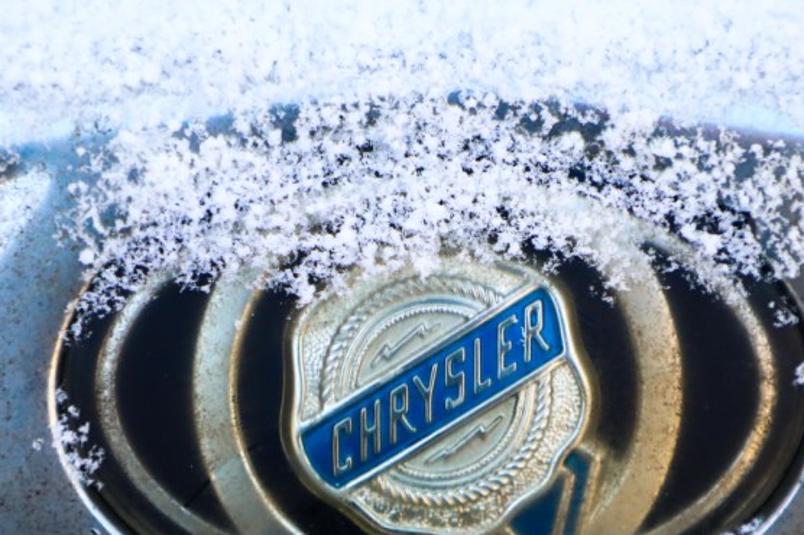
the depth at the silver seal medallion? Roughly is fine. 144 mm.
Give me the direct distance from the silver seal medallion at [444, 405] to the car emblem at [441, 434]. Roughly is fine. 3 mm.
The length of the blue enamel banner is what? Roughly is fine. 27 mm.
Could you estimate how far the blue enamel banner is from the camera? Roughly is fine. 144 mm.
